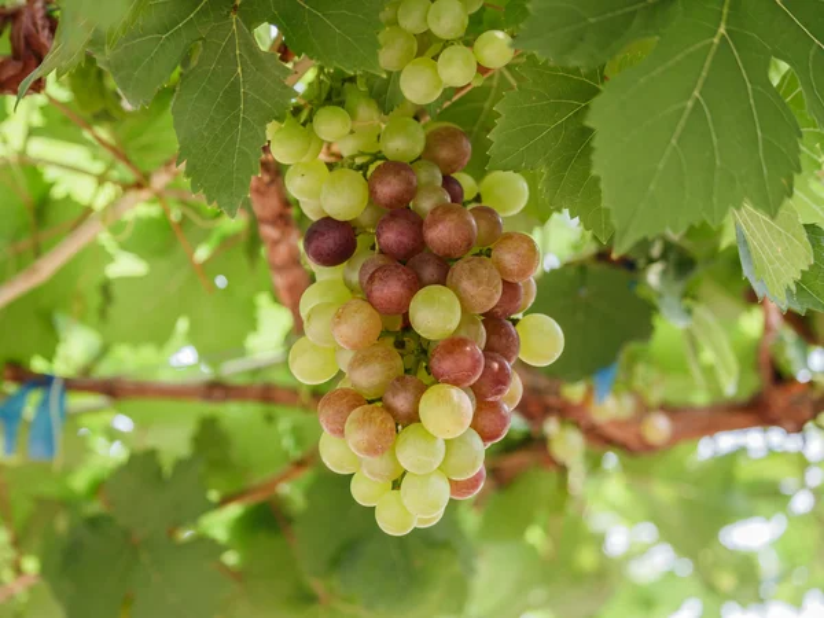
> How wide is the single round grape near (475, 283) from the gripper's point of view? No need to be exact. Tell me briefly.
I'd put it at 2 cm.
> How wide is the green grape near (434, 312) where the fingers would close on it? No need to be exact. Tell me briefly.
Around 2 cm, I'd say.
> Work out how far the green grape near (434, 312) is from the camera's viewpoint. No need to be exact. Tell me briefly.
Somewhere near 40 cm.
